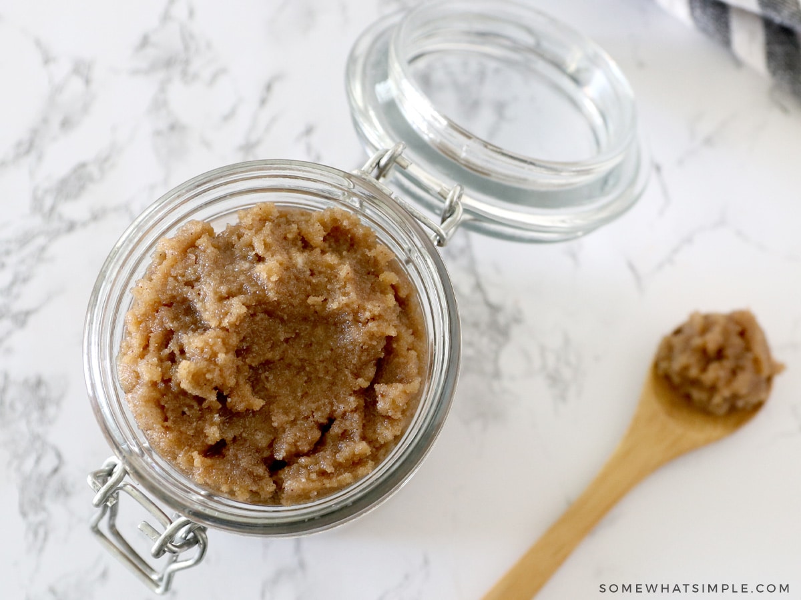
Query: how wide the brown sugar scrub in jar located at 274,352 is? (in inches) Answer in JSON.
Result: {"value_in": 2.6}
Query: How far does the camera sit from the brown sugar scrub in jar located at 274,352? (in inches) Answer in JSON.
Result: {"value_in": 9.1}
Query: What is the Euclidean distance between the jar glass wall located at 219,212 and the brown sugar scrub in jar located at 274,352? (in inches) Answer in JSON.
Result: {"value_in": 1.7}
